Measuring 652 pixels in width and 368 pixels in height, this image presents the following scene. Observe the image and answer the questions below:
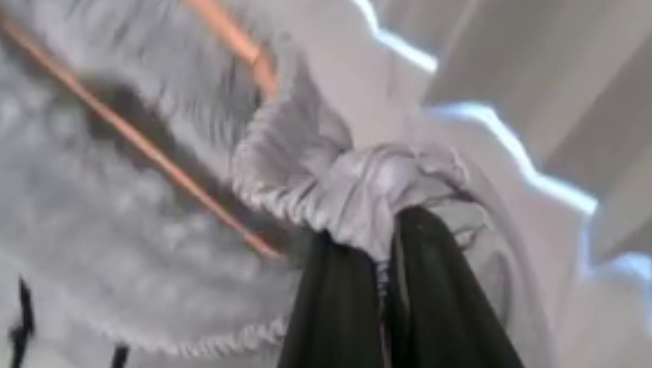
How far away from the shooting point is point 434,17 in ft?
4.658

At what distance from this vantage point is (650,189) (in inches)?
47.30

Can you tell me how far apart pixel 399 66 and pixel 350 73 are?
10.6cm

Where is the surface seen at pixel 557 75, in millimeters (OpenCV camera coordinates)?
(390, -181, 1289)

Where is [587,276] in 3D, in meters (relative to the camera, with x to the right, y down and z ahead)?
(0.463, 0.163, 1.324)

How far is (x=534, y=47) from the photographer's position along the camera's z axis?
1.295 metres

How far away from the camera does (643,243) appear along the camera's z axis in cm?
125.2

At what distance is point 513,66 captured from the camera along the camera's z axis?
1339mm

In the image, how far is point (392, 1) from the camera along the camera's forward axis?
4.770 ft

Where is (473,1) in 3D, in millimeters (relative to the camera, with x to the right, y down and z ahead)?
(243, -299, 1267)

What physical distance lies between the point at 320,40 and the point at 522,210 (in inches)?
19.53

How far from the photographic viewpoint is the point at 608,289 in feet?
4.329

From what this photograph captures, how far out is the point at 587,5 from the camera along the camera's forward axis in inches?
46.57

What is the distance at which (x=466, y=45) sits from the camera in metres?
1.321
